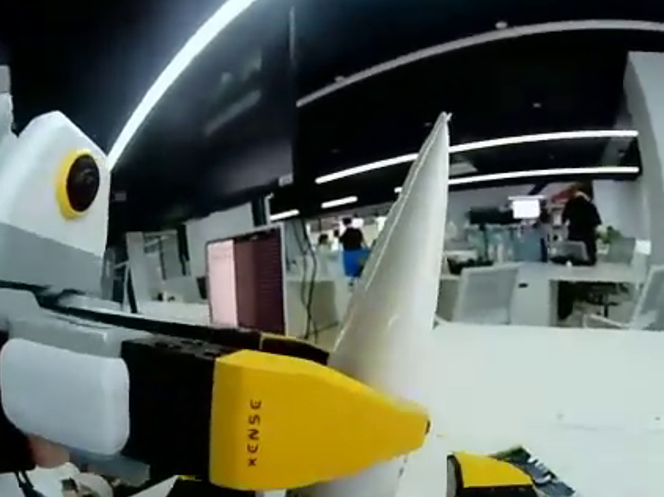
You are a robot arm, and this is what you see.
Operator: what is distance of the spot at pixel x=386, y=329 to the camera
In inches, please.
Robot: 3 inches
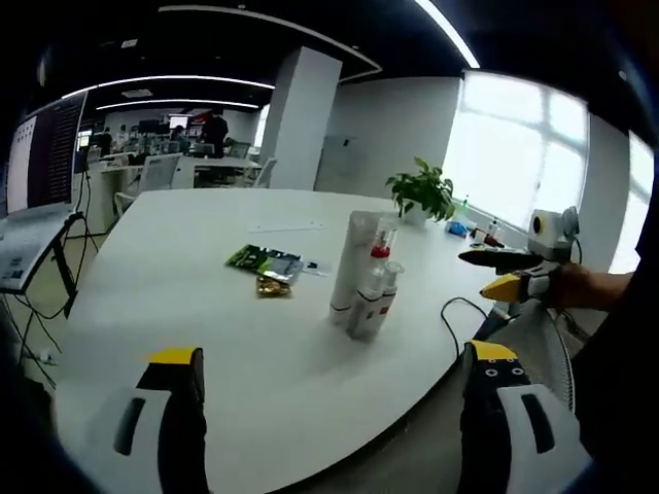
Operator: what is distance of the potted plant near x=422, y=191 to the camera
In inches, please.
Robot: 40 inches
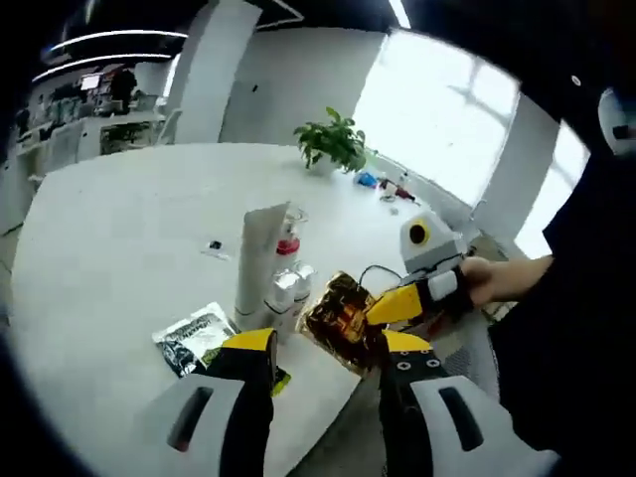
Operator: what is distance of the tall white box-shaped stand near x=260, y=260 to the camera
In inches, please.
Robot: 9 inches
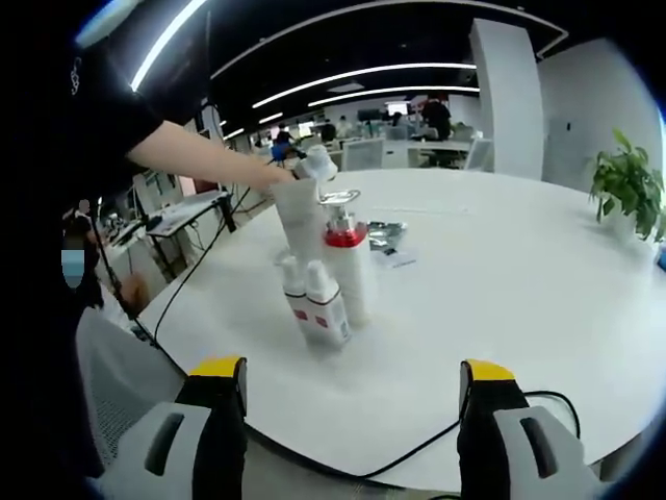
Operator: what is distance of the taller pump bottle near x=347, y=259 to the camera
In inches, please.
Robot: 9 inches
